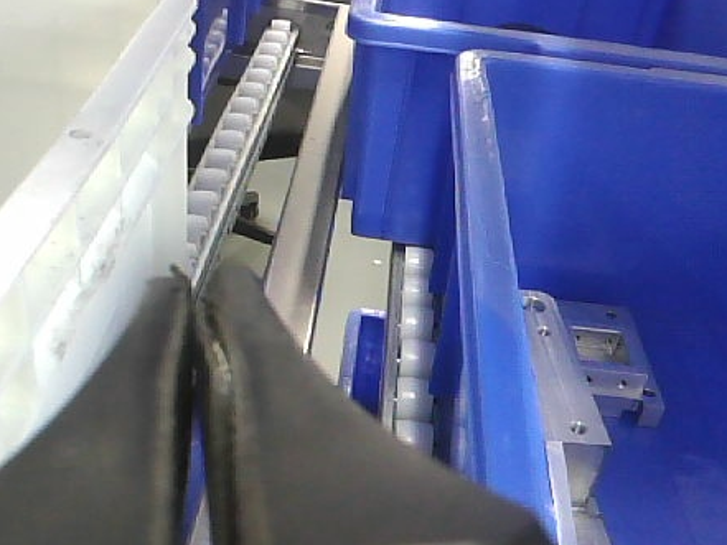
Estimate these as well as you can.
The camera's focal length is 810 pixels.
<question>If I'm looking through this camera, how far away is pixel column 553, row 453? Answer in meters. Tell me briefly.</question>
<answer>Pixel column 553, row 453 is at a depth of 0.386 meters.</answer>
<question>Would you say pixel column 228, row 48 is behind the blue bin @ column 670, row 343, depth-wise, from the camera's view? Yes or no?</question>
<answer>Yes.</answer>
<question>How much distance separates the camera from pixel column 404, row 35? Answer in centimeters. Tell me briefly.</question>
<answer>From where the picture was taken, pixel column 404, row 35 is about 50.1 centimeters away.</answer>
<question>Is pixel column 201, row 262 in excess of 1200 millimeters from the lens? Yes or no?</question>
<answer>No.</answer>
